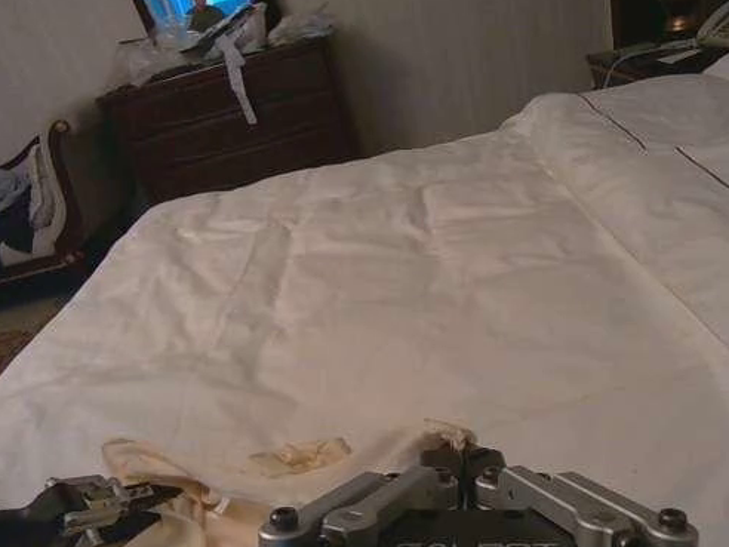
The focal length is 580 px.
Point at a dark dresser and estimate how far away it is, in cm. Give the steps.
Pixel: (184, 132)
Opposite edges: (123, 150), (340, 96)
Span in pixels = sqrt((340 - 123)^2 + (150 - 96)^2) = 224 px
True span ≈ 114.4 cm
Distance from the camera = focal length * true span / span in pixels = 580 * 114.4 / 224 = 296.2 cm
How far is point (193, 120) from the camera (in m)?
2.91
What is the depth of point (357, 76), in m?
3.36
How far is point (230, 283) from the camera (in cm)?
107.3
